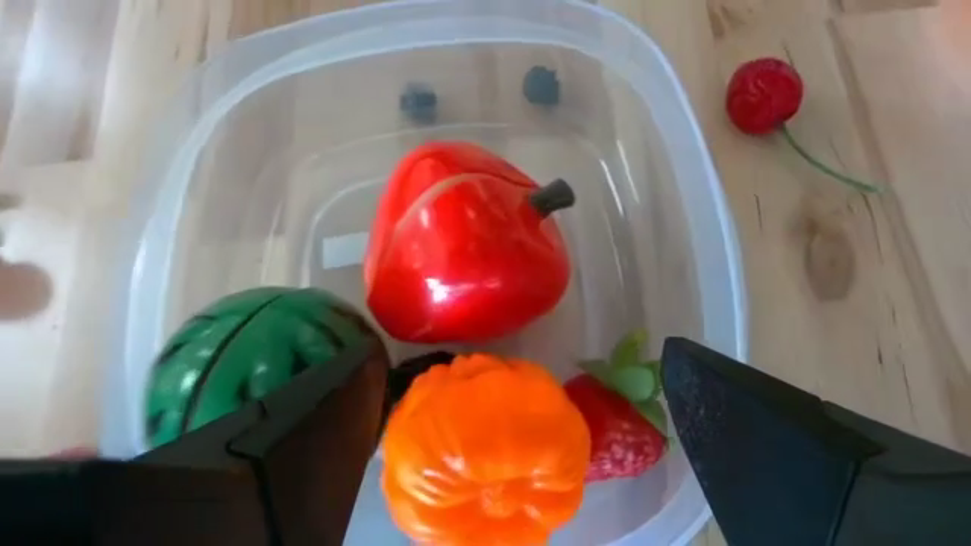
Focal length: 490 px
<question>Sideways and up-down adjustment to point the claw at the strawberry at pixel (622,426)?</question>
<answer>Needs 2.6 cm to the right and 2.7 cm down to point at the strawberry at pixel (622,426).</answer>
<question>remaining end effector advance to the strawberry at pixel (622,426)?</question>
<answer>Close to 1.4 cm.</answer>
